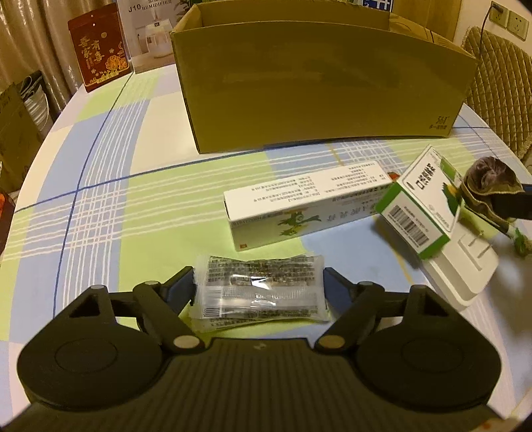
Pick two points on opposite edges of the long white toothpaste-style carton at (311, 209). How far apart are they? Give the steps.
Actual size ≈ 4.5 cm
Edge pixels: (303, 173), (316, 231)
Size in the image = √((316 − 303)² + (231 − 173)²) = 59 px
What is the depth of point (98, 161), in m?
0.25
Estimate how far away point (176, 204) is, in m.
0.21
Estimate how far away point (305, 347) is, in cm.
5.9
